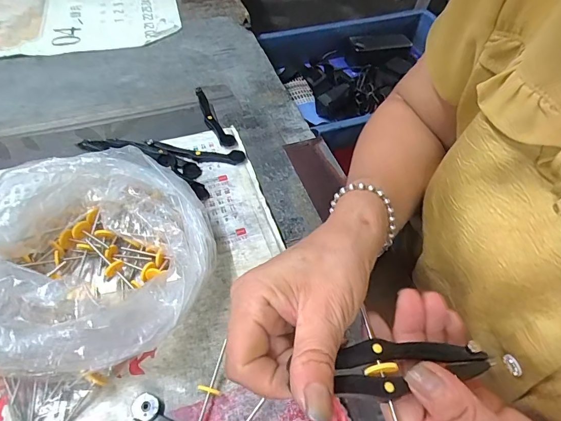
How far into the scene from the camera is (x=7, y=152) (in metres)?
0.40

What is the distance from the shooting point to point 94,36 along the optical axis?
1.768ft

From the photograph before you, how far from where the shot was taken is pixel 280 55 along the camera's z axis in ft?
2.62

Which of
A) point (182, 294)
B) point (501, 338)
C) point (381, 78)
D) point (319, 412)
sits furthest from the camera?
point (381, 78)

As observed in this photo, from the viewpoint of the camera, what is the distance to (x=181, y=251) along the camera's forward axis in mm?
290

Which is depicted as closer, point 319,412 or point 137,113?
point 319,412

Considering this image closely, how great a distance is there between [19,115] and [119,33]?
0.19 metres

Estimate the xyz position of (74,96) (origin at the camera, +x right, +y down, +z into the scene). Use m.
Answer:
(-0.250, -0.138, 0.463)

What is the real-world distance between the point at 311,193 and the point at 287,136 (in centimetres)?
17.4

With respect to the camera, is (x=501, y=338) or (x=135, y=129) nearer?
(x=501, y=338)

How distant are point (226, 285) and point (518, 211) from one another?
0.722 feet

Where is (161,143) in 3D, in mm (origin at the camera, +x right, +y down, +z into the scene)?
(-131, -73, 420)

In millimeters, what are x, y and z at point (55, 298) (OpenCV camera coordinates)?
(-142, 55, 240)

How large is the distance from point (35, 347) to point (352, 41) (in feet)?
2.52

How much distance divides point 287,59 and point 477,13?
2.013ft

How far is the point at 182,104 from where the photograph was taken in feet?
1.54

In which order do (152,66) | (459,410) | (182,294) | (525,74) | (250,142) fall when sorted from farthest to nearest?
(152,66) → (250,142) → (182,294) → (525,74) → (459,410)

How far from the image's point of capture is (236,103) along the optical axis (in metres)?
0.48

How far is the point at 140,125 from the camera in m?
0.45

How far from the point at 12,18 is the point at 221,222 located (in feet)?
1.60

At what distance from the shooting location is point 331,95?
2.296 feet

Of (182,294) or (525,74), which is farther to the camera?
(182,294)

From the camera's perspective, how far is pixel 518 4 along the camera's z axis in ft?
0.74
